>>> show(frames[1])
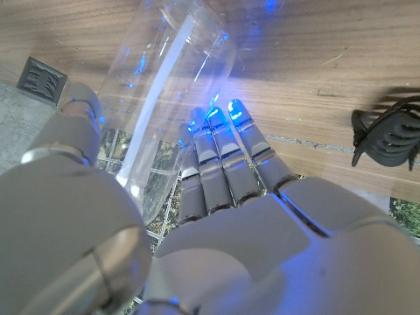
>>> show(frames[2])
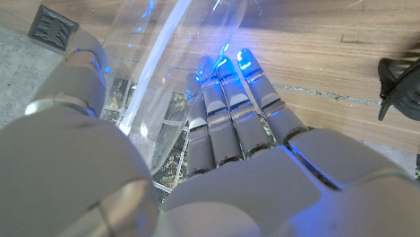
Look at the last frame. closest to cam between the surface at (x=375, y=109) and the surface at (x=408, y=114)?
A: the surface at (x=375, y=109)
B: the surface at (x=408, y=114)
B
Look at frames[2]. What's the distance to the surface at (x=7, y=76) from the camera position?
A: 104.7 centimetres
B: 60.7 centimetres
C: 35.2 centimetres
B
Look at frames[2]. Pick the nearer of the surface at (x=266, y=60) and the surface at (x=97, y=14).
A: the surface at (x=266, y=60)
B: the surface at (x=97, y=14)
A
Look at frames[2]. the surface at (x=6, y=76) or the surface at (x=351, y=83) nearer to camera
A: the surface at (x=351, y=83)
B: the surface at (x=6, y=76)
A
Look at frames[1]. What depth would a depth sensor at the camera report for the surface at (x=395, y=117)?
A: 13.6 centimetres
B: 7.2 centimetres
A
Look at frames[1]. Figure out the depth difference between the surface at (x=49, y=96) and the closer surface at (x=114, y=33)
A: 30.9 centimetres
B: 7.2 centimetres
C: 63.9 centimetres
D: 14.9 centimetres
D
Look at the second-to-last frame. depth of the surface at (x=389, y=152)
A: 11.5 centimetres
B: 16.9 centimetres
B
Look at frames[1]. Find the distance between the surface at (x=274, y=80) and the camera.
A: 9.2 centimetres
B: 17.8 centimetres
B
